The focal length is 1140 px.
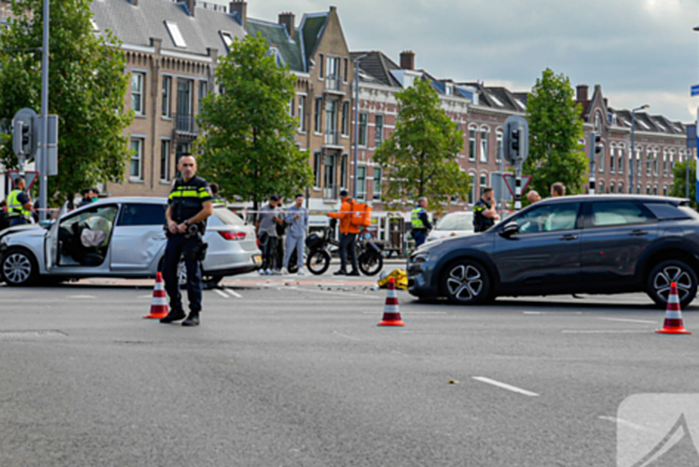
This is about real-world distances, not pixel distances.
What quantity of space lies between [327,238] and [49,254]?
8.69 m

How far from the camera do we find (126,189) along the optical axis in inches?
2218

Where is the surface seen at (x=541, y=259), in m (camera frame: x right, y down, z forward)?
(2.68, 0.36, 15.92)

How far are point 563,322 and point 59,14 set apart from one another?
86.6ft

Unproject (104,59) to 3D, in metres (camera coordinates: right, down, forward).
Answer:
(-8.07, -5.71, 37.22)

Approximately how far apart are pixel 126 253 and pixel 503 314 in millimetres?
7357

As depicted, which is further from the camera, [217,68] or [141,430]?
[217,68]

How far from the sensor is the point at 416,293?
55.0ft

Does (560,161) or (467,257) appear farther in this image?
(560,161)

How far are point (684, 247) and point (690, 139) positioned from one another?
59.6 feet

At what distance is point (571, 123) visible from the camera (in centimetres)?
7137

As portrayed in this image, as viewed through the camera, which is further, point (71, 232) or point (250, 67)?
point (250, 67)

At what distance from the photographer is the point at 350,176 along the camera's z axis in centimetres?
7202

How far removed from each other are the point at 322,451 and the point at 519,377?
10.3 feet

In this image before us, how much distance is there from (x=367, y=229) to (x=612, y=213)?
35.3 feet

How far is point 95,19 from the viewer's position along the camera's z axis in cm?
5538

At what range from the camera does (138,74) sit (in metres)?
57.5

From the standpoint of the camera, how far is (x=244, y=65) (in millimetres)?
51709

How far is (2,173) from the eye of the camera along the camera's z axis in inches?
1737

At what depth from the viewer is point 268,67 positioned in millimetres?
51946

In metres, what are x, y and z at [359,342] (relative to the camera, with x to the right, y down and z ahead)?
(0.10, 1.07, 11.26)

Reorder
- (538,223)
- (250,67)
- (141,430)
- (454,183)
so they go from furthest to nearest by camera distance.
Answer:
1. (454,183)
2. (250,67)
3. (538,223)
4. (141,430)

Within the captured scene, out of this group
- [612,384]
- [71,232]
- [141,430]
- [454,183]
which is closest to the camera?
[141,430]
